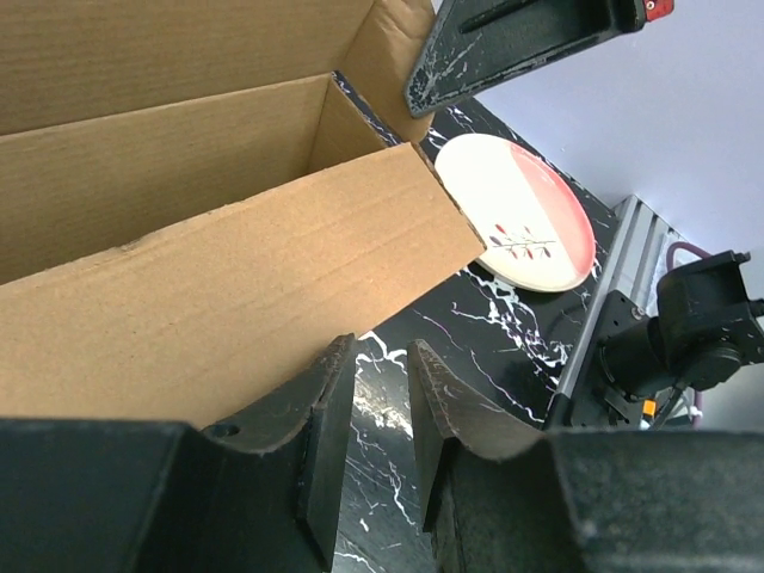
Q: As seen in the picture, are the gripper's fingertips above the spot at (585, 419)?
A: yes
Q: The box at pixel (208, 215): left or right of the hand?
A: left
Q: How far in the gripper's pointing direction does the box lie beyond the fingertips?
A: 29 millimeters
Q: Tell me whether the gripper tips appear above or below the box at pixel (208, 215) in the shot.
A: below
